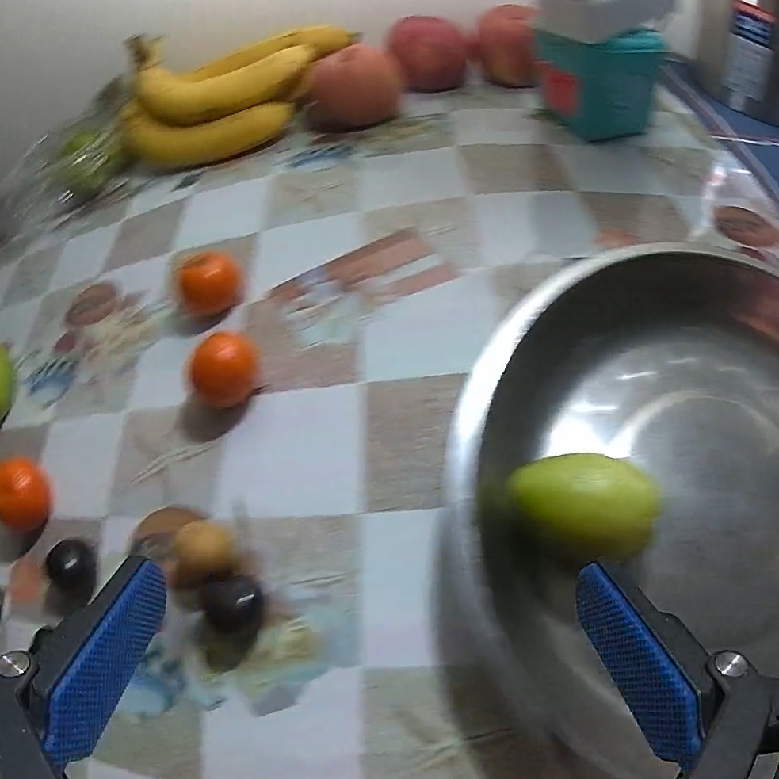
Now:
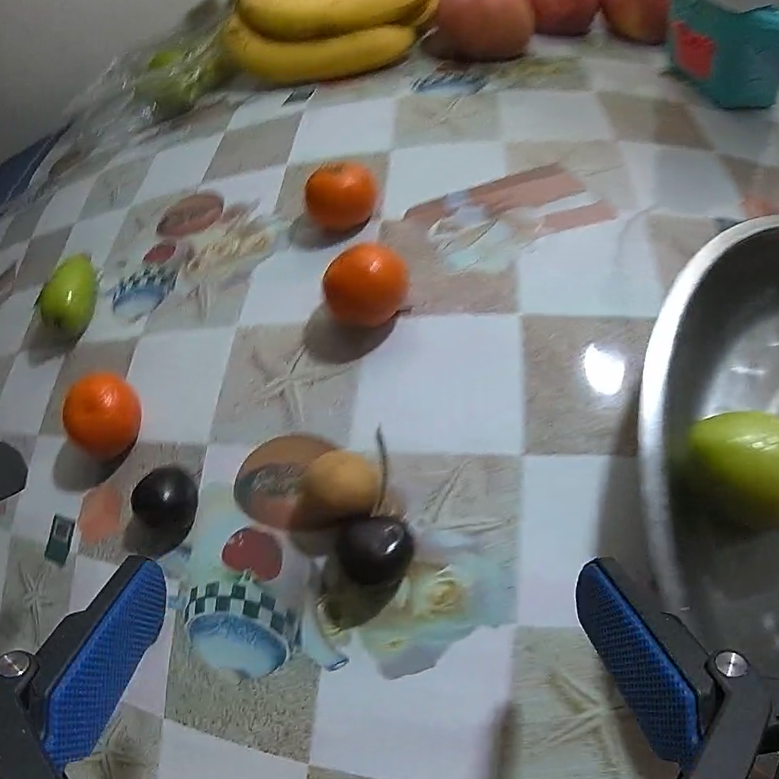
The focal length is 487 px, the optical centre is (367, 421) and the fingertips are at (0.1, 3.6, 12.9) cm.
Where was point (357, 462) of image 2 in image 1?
[213, 530]
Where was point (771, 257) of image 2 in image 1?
[615, 291]
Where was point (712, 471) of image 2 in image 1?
[533, 515]
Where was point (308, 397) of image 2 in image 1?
[184, 472]
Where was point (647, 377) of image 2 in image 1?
[459, 434]
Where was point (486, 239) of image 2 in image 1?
[337, 313]
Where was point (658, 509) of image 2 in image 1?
[467, 560]
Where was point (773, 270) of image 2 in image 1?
[618, 303]
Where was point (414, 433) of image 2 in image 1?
[269, 500]
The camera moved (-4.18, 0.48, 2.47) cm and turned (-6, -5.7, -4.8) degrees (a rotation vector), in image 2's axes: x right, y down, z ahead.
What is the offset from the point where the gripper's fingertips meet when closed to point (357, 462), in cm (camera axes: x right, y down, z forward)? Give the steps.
In image 1: (213, 530)
Lens distortion: too large to triangulate
Estimated depth ≈ 16.8 cm
Right of the camera = (x − centre x) × depth / focal length = (357 − 367) × 16.8 / 487 = -0.3 cm
Down from the camera = (y − centre y) × depth / focal length = (462 − 421) × 16.8 / 487 = 1.4 cm
From the fingertips = (right, down, depth) − fingertips = (-0.3, 1.4, 16.8) − (0.1, 3.6, 12.9) = (-0.4, -2.2, 3.9) cm
Would closing now pinch that exact spot? no
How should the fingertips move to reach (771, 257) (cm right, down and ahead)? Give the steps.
In image 1: (615, 291)
Lens distortion: too large to triangulate
Estimated depth ≈ 14.8 cm
Right of the camera ≈ 17.6 cm
Down from the camera ≈ -7.2 cm
From the fingertips = (right, down, depth) − fingertips = (17.6, -7.2, 14.8) − (0.1, 3.6, 12.9) = (17.5, -10.8, 1.9) cm
Would closing now pinch that exact spot? no
